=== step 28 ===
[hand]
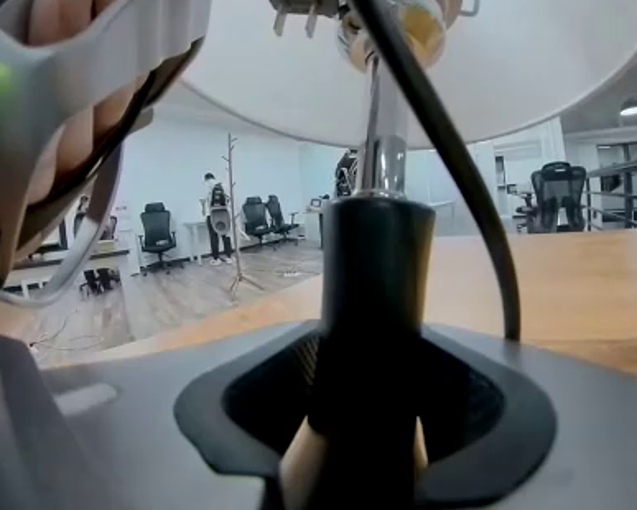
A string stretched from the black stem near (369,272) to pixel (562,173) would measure 3.0 m.
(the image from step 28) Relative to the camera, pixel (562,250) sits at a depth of 0.4 m.
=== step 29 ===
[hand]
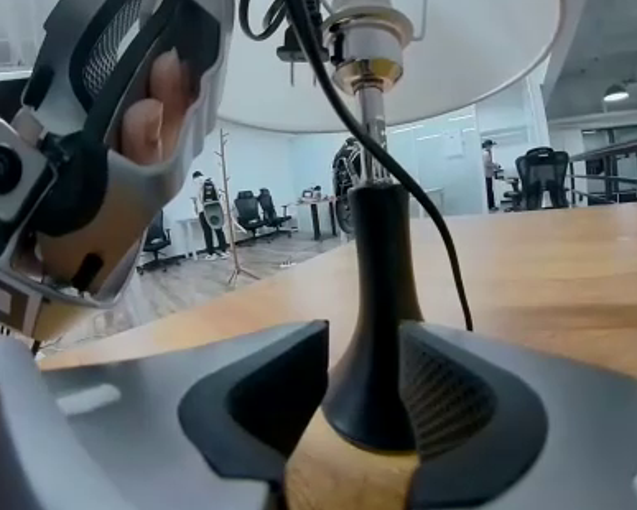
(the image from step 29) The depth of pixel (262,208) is 5.1 m.
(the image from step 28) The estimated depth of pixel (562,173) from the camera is 1.7 m.
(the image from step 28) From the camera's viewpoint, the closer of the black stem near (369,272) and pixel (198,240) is the black stem near (369,272).
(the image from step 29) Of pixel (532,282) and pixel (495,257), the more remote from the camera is pixel (495,257).
